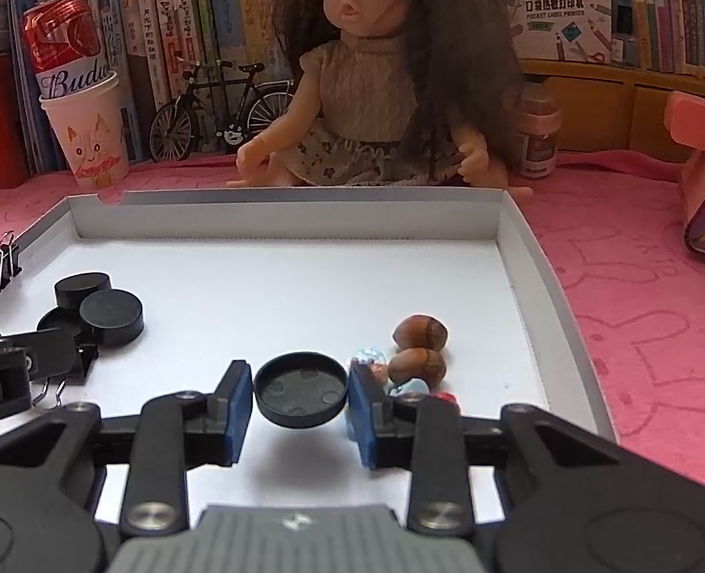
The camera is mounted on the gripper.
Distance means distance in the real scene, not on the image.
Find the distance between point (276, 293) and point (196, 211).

Roughly 0.093 m

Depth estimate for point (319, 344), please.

Roughly 0.227 m

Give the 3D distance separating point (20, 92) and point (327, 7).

Roughly 0.351 m

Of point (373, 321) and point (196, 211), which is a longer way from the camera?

Point (196, 211)

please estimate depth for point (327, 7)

Roughly 0.314 m

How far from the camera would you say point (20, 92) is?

Roughly 0.414 m

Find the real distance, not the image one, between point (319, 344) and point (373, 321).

Roughly 0.030 m

